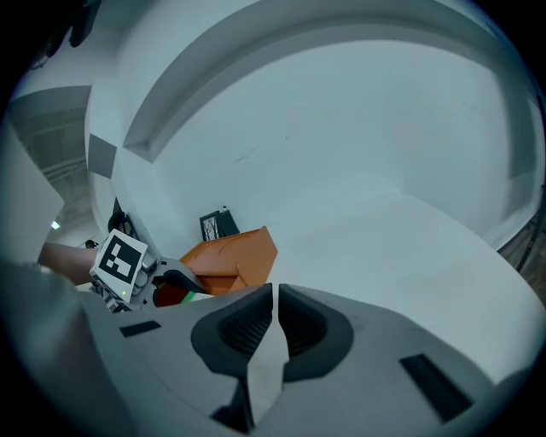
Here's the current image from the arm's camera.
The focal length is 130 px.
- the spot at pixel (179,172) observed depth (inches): 23.9
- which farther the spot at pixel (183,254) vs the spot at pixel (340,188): spot at pixel (183,254)
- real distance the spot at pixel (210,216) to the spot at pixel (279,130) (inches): 17.2
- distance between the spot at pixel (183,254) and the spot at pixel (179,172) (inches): 20.7
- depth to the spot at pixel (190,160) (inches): 22.0
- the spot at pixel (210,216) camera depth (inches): 20.3
